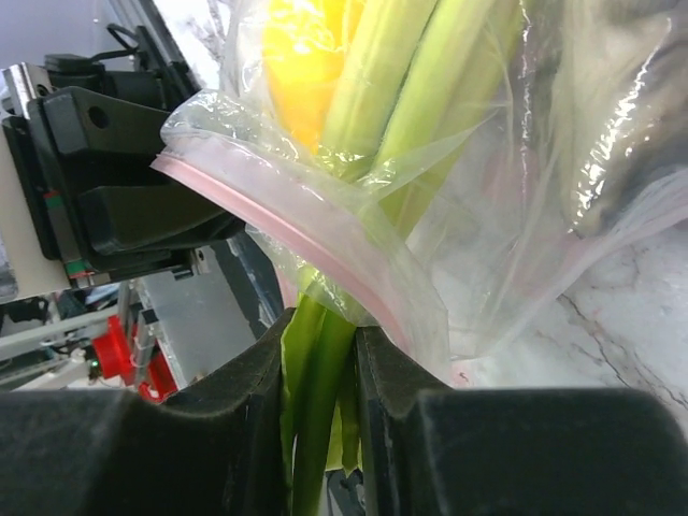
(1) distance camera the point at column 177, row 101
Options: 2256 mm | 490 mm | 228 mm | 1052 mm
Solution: 490 mm
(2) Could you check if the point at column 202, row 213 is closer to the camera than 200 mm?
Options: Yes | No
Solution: Yes
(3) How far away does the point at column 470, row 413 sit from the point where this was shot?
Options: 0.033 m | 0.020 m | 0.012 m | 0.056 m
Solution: 0.033 m
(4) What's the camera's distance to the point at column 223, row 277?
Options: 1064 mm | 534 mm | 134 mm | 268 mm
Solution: 534 mm
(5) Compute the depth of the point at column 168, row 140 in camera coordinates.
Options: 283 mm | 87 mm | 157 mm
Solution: 157 mm
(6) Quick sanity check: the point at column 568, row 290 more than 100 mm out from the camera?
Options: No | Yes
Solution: Yes
